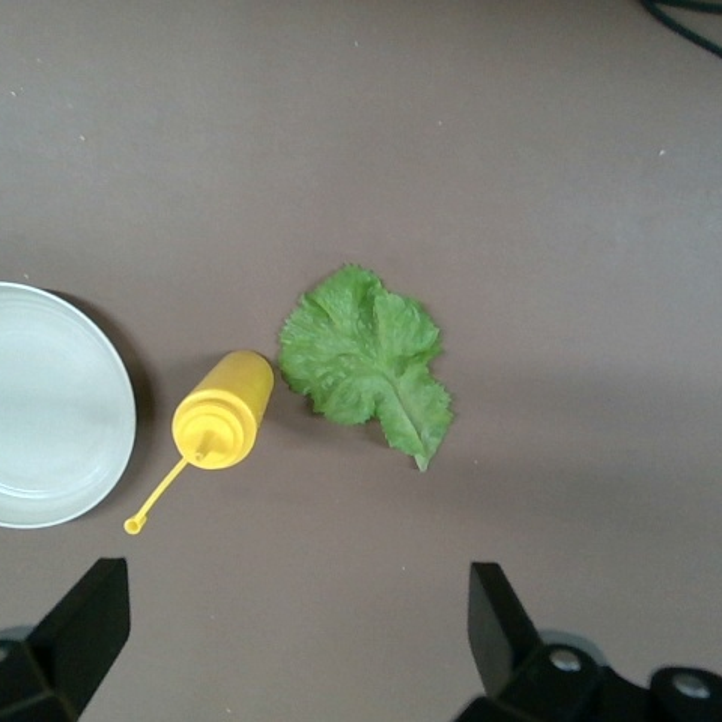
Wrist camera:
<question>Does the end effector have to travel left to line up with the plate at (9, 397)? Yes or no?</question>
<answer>yes</answer>
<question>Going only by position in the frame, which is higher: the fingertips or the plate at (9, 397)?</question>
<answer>the plate at (9, 397)</answer>
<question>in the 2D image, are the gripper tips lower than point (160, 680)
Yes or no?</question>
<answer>no</answer>
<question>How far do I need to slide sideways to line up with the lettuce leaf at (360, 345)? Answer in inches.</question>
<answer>1.1 inches to the right</answer>
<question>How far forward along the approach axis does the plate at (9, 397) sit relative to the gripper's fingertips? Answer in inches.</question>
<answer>12.1 inches</answer>
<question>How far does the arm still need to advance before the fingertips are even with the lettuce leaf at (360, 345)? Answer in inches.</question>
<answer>11.5 inches</answer>
